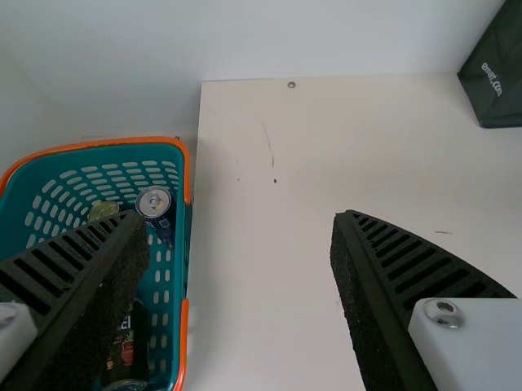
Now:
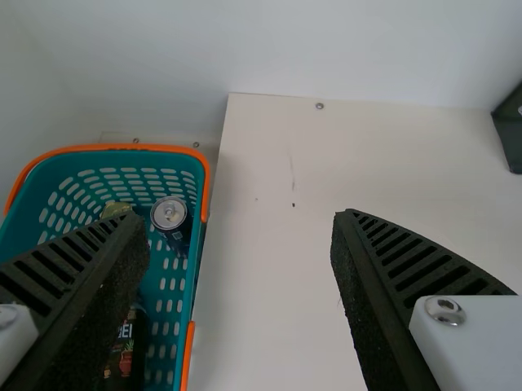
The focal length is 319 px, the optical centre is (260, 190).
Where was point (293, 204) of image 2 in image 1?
[275, 180]
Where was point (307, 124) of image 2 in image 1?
[280, 103]
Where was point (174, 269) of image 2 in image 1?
[168, 260]
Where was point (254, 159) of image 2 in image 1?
[233, 142]
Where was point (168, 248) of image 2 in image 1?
[159, 241]
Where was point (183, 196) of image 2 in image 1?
[167, 187]
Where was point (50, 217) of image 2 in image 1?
[37, 220]
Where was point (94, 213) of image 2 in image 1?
[81, 214]
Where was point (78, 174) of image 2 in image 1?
[60, 176]
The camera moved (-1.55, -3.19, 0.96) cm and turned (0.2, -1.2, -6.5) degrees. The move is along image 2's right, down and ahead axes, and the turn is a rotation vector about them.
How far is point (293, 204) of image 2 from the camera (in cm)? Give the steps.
In image 1: (275, 180)
Lens distortion: small
Without the rotation = (275, 180) rotated by (-0.2, 1.2, 6.5) degrees = (283, 183)
Disparity in y = 183 − 204 = -21 px
Pixels from centre = 183 − 190 = -7 px
Depth = (focal length × move down − pixels from centre × move ahead) / disparity = (319 × (-3.19) − (-7) × 0.96) / (-21) = (-1017.61 − (-6.72)) / (-21) = -1010.89 / (-21) = 48.1 cm
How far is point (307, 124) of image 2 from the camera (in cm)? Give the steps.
In image 1: (280, 103)
Lens distortion: small
Without the rotation = (280, 103) rotated by (-0.2, 1.2, 6.5) degrees = (296, 107)
Disparity in y = 107 − 124 = -17 px
Pixels from centre = 107 − 190 = -83 px
Depth = (focal length × move down − pixels from centre × move ahead) / disparity = (319 × (-3.19) − (-83) × 0.96) / (-17) = (-1017.61 − (-79.68)) / (-17) = -937.93 / (-17) = 55.2 cm
